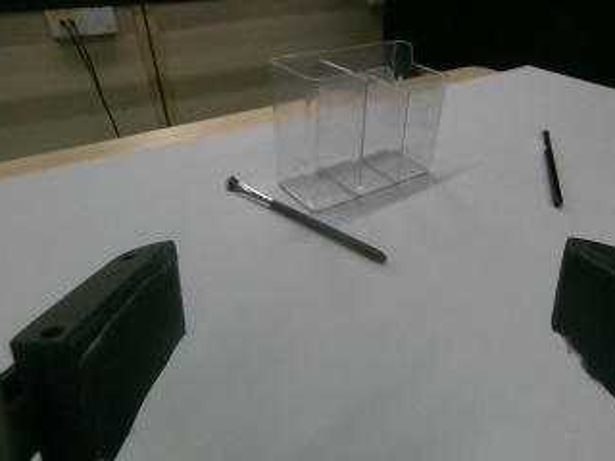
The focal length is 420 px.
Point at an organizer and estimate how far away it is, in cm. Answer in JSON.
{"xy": [356, 97], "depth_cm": 27.8}
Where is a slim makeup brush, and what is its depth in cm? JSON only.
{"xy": [235, 185], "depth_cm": 34.0}
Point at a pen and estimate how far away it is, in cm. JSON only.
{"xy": [546, 133], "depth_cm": 43.4}
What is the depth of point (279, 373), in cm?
20.4
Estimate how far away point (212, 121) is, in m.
0.519
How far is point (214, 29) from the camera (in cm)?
141.0
